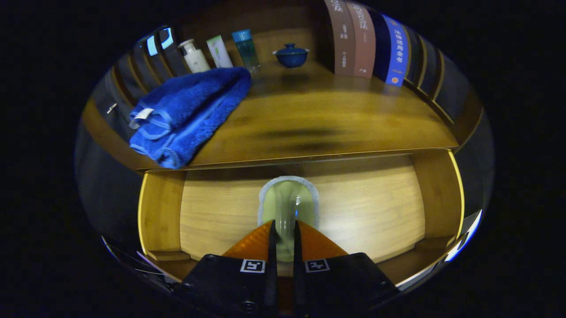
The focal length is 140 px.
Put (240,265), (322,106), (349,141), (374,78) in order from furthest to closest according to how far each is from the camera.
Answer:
(374,78) > (322,106) > (349,141) > (240,265)

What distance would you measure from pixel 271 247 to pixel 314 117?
0.146 metres

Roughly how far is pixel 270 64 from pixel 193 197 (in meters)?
0.384

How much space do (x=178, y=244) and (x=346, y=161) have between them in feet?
1.371

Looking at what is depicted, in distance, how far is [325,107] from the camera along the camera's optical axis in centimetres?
15.5

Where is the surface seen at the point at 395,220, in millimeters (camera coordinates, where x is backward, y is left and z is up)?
(-193, -202, -118)

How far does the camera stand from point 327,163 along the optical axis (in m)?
0.251

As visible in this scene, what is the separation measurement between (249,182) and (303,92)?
193 millimetres

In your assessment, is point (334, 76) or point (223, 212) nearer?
point (334, 76)

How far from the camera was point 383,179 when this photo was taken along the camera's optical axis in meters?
0.226

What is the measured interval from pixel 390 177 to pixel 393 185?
0.019 m

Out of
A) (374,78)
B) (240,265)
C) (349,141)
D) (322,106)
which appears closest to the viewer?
(240,265)

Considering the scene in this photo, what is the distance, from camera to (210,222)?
23.2 cm

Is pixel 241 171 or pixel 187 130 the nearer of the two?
pixel 187 130

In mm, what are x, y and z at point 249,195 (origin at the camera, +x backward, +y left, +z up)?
(-245, 66, -63)

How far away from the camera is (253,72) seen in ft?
0.812

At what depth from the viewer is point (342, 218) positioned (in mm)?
211

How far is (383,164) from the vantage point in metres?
0.236

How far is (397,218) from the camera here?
19.3cm

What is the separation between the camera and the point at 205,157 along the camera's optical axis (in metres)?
0.140

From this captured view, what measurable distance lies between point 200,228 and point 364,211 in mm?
313

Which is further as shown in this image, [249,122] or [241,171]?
[241,171]

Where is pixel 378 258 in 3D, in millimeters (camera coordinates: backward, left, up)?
(-169, -171, -200)
